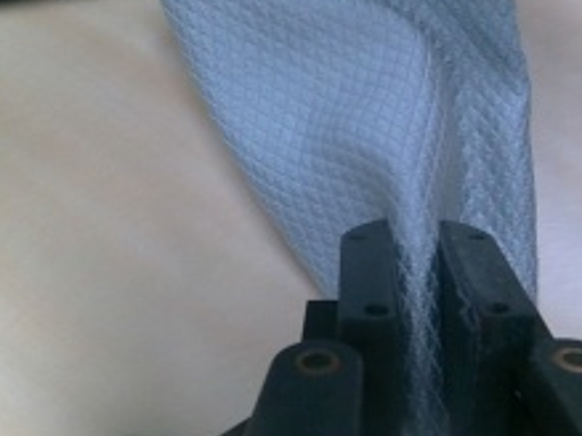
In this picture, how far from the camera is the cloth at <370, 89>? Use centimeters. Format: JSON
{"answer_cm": 9.7}
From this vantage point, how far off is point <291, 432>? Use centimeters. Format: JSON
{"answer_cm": 5.6}
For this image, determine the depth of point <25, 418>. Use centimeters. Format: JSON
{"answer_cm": 14.2}
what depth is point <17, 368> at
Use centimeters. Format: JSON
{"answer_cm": 14.5}
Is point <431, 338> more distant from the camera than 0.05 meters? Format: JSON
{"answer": true}
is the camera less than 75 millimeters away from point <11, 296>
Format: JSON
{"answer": false}
